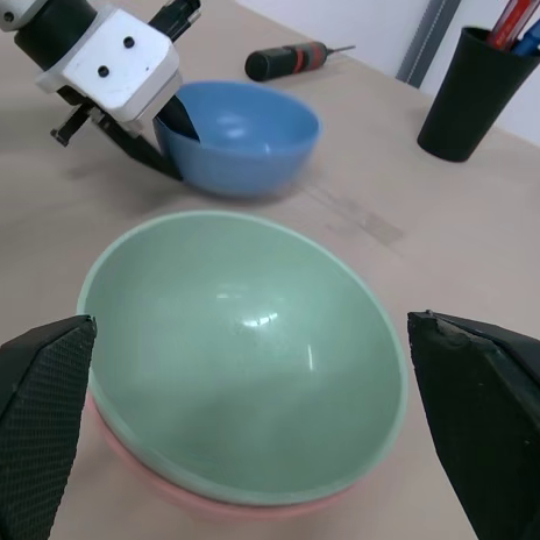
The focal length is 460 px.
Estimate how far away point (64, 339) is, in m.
0.084
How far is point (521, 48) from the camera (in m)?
0.413
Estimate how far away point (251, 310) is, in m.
0.254
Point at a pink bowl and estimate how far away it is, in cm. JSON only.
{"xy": [205, 506], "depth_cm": 14.0}
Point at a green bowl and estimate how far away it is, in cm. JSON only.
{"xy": [248, 375], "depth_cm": 23.9}
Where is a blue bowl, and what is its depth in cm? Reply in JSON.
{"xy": [258, 134], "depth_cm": 40.1}
